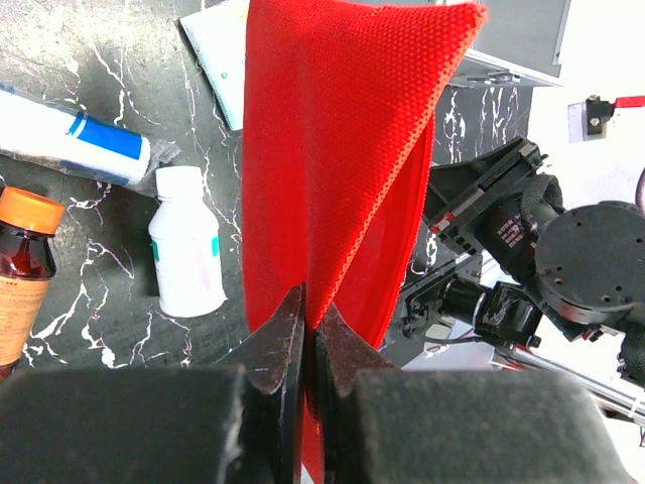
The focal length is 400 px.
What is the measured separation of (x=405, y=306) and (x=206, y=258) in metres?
0.344

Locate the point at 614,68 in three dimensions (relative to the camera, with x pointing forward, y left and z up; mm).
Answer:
(589, -451, 267)

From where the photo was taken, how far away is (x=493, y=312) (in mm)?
518

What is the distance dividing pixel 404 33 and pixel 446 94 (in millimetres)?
445

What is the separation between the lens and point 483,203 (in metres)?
0.300

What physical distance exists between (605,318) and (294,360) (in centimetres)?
22.1

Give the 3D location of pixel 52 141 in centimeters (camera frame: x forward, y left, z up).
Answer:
(20.1, 13.5, 5.3)

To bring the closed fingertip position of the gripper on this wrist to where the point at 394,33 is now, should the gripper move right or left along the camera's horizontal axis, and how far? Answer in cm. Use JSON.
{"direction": "right", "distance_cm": 1.9}

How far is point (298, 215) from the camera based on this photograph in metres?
0.131

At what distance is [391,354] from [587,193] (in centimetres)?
44.6

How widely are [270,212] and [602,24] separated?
27.50 inches

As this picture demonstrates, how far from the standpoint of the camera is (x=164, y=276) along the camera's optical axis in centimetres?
26.5

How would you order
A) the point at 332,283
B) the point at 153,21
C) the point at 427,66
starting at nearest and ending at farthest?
the point at 427,66, the point at 332,283, the point at 153,21

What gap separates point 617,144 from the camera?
61.5 cm

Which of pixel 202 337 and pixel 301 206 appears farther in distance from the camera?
pixel 202 337

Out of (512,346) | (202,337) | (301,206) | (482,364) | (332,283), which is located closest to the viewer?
(332,283)

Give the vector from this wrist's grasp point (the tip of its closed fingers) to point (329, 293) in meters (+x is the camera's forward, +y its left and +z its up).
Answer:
(-0.048, -0.005, 0.006)

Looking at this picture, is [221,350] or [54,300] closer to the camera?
[54,300]

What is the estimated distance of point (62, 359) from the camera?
263 millimetres

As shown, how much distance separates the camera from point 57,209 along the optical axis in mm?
211

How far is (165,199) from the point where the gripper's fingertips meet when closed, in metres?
0.149

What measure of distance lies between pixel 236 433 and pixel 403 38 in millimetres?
80

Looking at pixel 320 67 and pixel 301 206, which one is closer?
pixel 320 67

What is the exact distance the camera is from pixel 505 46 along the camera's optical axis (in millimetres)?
453

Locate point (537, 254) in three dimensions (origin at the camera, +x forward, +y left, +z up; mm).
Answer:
(217, -123, -5)

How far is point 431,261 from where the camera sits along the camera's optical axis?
1.839 ft

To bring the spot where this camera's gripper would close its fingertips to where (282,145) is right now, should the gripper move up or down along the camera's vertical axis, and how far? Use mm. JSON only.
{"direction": "up", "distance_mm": 52}
